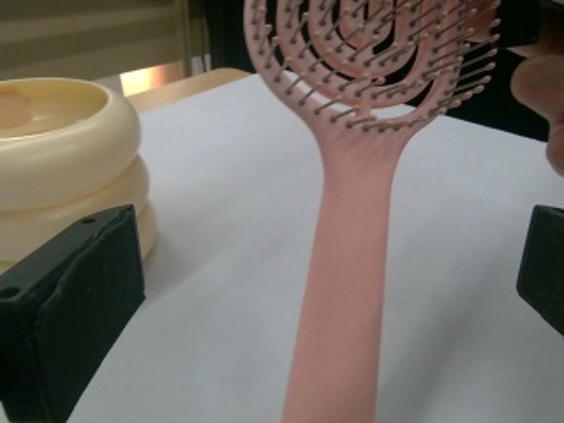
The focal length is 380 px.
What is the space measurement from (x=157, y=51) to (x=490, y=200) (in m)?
1.686

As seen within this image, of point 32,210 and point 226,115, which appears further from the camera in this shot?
point 226,115

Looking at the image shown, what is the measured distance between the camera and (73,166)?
0.175 meters

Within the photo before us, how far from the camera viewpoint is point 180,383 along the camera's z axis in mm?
184

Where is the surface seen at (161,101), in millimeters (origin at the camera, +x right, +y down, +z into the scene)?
(-156, -143, 499)

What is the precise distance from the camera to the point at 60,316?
2.49 inches

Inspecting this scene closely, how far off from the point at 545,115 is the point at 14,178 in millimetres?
223

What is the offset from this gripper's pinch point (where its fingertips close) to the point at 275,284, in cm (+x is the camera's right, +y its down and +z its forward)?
(-1.6, 4.3, 12.7)

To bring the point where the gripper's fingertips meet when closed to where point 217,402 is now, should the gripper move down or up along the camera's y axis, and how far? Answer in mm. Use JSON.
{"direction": "down", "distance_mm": 87}

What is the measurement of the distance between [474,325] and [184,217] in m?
0.207

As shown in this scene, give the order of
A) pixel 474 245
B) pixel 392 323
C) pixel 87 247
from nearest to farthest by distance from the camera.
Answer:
pixel 87 247 < pixel 392 323 < pixel 474 245

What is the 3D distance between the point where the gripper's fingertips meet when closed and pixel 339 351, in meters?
0.045

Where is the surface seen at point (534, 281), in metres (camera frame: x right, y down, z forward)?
(0.060, 0.016, 0.089)

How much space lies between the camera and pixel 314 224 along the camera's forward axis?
0.288 m

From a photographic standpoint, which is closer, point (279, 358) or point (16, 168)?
point (16, 168)

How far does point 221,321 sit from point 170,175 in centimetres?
16.4

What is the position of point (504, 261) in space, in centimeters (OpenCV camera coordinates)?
(15.7, 3.5, 26.4)

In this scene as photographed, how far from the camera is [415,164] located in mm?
368

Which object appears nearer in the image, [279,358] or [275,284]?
[279,358]

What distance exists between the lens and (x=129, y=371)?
0.188 m

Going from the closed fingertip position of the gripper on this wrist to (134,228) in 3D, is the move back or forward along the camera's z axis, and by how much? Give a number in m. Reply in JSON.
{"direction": "back", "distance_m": 0.023}

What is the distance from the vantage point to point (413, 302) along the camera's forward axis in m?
0.232

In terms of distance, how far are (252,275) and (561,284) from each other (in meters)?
0.182

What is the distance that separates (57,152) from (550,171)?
1.358ft

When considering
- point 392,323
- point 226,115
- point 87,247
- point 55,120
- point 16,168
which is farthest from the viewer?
point 226,115

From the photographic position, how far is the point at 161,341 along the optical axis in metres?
0.203

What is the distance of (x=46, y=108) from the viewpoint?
23.7 centimetres
